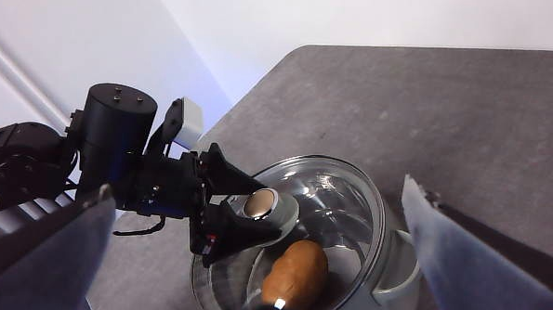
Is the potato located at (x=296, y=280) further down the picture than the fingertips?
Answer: Yes
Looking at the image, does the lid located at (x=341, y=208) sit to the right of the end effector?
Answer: Yes
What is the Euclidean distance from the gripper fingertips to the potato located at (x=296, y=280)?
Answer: 372 millimetres
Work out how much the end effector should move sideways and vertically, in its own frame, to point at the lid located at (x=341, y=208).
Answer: 101 millimetres to the right; 231 millimetres down
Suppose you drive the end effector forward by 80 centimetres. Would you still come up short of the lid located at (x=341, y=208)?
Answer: No
